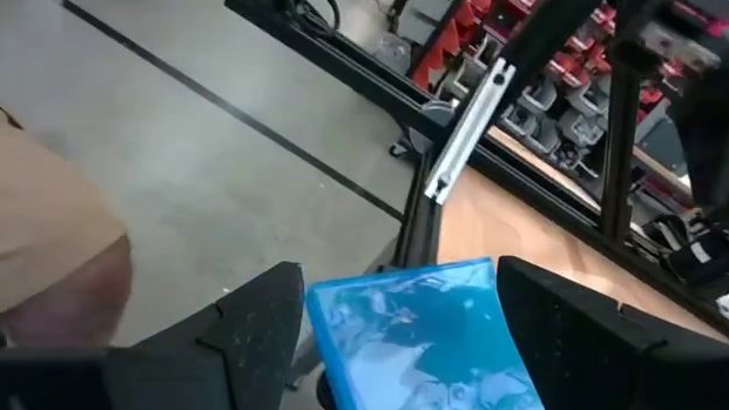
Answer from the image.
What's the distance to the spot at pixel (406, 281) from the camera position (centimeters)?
approx. 19.1 centimeters
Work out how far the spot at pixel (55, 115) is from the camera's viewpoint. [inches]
approx. 41.7 inches
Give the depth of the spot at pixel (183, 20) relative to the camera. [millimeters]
approx. 1719 millimeters
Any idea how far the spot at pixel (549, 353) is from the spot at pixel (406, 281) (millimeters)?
approx. 112 millimeters
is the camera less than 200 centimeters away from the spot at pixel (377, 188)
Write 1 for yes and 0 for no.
1
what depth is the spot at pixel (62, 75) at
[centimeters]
approx. 115.7 centimeters
